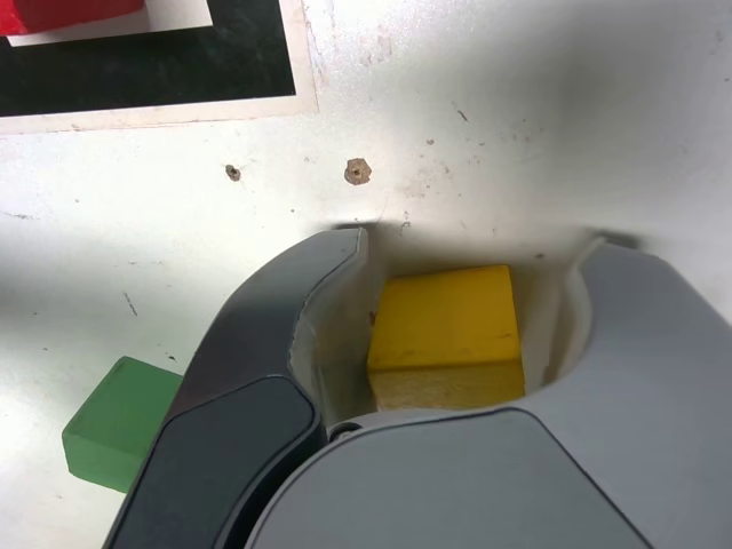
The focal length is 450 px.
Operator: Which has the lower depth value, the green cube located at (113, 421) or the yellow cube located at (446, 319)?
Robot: Looks like the yellow cube.
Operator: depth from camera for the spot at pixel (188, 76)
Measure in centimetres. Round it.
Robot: About 12 centimetres from the camera.
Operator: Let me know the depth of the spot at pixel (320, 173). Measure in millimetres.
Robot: 132 millimetres, roughly.
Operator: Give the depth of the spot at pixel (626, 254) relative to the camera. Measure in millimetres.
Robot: Maybe 96 millimetres.
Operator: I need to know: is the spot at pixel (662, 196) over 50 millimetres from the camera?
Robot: yes
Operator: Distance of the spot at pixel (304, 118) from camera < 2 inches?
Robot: no
